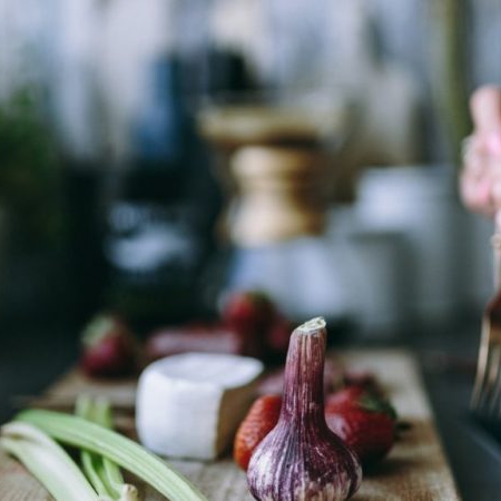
Q1. How wide is the white rind cheese, so I know how far to open the claw?
A1. 7.6 cm

Q2. Find the distance between the ripe red strawberry at pixel <255, 428> and the camera.
A2. 55.6 cm

Q3. hey which is further back, the strawberry at pixel <362, 422> or the gold fork
A3. the gold fork

Q4. What's the camera depth reading for the white rind cheese?
A4. 58.5 cm

Q5. I'm about to grab the strawberry at pixel <362, 422>. How wide is it?
A5. 4.0 cm

